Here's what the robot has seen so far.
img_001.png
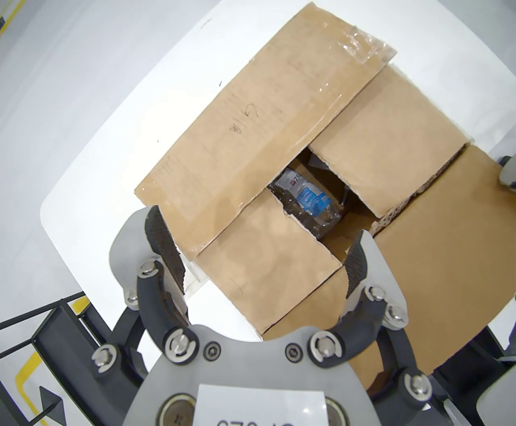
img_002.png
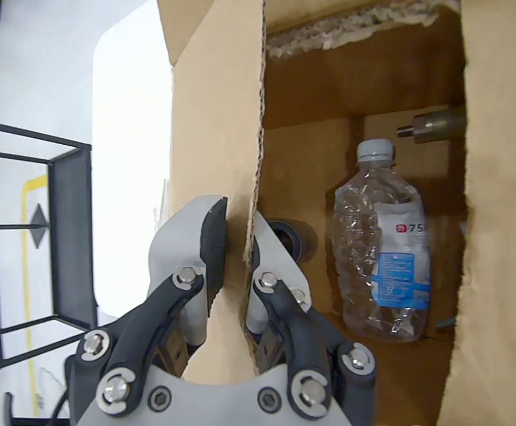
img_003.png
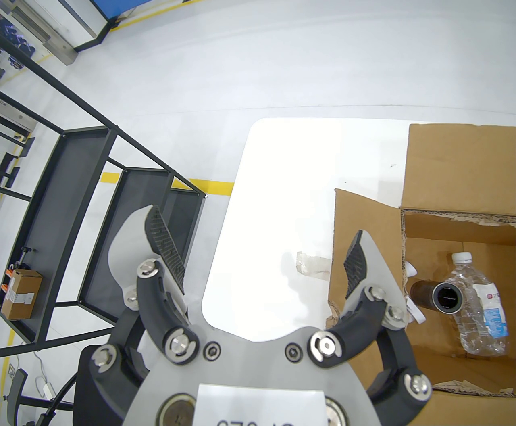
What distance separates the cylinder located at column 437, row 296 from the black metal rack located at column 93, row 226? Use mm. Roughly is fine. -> 2007 mm
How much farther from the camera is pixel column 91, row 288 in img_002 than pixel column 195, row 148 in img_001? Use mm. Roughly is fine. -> 740 mm
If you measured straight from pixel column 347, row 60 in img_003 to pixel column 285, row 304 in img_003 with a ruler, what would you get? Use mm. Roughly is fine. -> 1658 mm
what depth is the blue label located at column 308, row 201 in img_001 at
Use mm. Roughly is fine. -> 308 mm
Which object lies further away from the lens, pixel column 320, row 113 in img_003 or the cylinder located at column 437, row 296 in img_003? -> pixel column 320, row 113 in img_003
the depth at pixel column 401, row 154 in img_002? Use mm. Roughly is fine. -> 277 mm
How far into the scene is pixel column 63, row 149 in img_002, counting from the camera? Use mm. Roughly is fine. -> 1651 mm
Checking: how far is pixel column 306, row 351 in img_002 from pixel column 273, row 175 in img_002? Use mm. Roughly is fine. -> 275 mm
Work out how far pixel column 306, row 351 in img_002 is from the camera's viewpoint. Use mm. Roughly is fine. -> 69 mm
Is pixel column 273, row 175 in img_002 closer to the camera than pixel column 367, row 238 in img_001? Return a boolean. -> false
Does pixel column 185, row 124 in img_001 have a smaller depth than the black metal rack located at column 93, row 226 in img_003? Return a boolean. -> true
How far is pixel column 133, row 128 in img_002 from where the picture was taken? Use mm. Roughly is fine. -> 449 mm
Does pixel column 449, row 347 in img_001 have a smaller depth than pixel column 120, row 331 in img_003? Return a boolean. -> false
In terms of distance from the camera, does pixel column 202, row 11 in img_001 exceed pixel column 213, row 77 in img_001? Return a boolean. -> true
